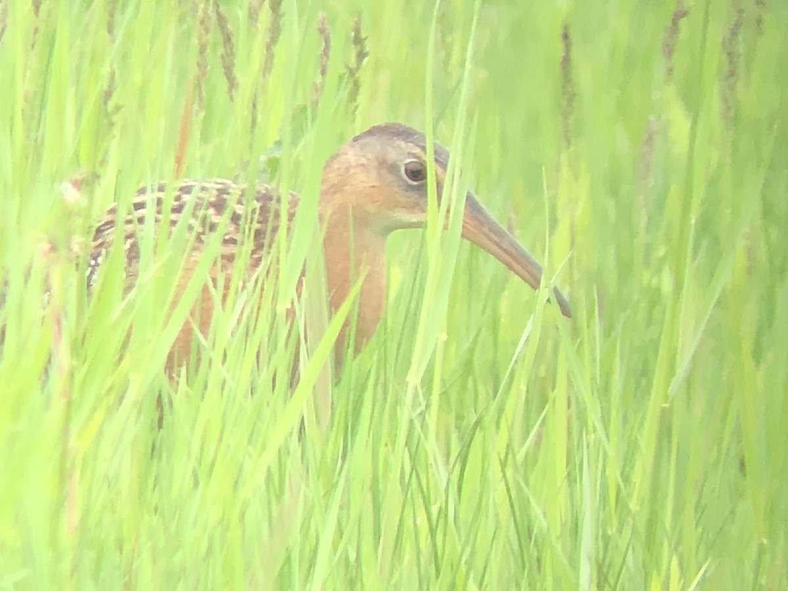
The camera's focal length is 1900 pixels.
| depth at the bird @ (347, 221) | 68.8 cm. |
